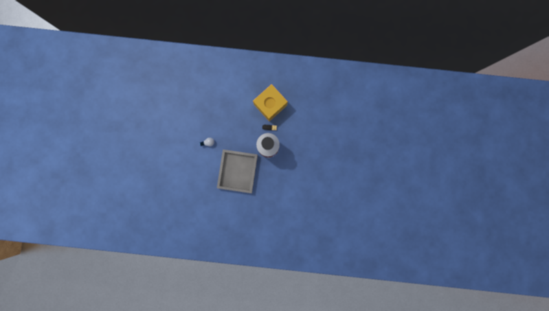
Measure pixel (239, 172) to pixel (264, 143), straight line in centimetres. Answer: 14.7
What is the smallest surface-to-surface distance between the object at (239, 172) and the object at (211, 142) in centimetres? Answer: 3.0
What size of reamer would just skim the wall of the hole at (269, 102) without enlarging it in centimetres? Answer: 2.9
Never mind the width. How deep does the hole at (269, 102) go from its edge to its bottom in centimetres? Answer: 0.7
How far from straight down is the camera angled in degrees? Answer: 3
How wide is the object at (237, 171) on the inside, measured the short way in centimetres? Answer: 7.9
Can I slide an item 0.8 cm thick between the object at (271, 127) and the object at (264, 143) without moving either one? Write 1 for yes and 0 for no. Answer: 1
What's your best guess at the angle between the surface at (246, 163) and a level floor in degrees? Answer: 0
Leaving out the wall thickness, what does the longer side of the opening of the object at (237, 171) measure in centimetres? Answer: 9.0
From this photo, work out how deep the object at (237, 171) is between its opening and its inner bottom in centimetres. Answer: 1.3
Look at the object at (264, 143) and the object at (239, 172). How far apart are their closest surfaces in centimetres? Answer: 0.7
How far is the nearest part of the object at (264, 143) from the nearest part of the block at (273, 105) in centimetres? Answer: 4.1
